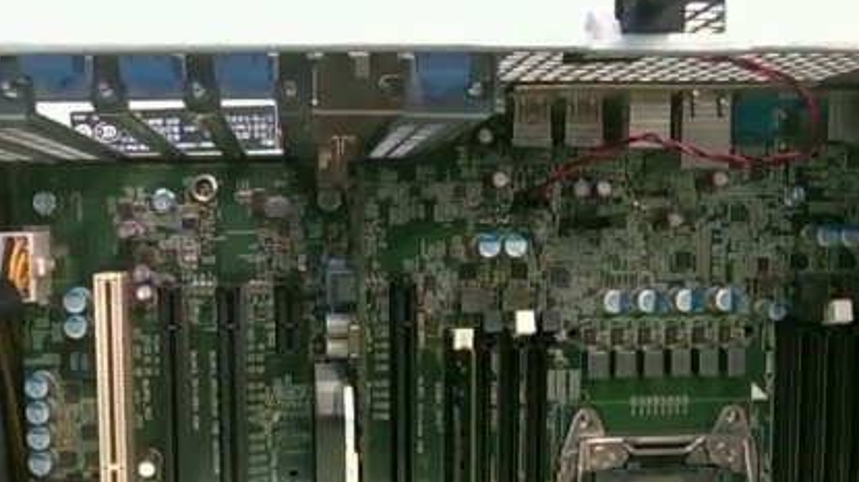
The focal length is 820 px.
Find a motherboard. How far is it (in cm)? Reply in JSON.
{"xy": [489, 348], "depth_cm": 28.6}
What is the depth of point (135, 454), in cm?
29.0
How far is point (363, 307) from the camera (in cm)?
28.3
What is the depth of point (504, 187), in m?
0.291
